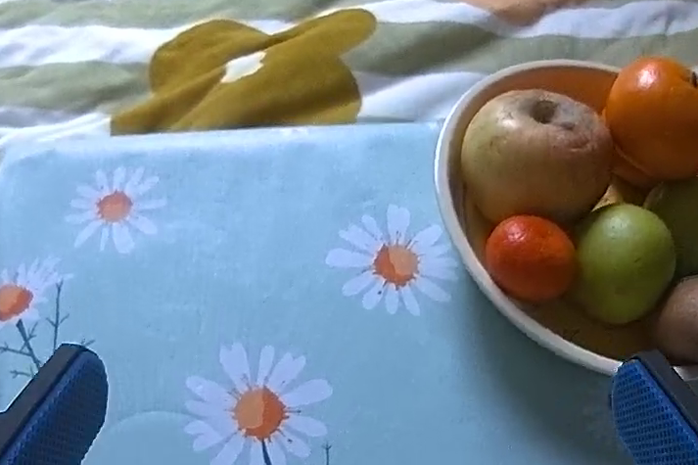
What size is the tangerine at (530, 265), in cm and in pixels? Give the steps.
True size ≈ 3.6 cm
Edge pixels: (530, 215), (530, 302)
Size in the image = 302 - 215 = 87 px
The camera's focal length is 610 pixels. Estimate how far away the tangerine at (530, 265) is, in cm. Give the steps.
Depth = focal length · true size / size in the image = 610 · 3.6 / 87 = 25.2 cm
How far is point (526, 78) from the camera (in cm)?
33.2
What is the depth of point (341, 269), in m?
0.28
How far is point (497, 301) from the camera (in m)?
0.24
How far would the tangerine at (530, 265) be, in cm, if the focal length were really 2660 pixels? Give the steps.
Depth = focal length · true size / size in the image = 2660 · 3.6 / 87 = 110.1 cm
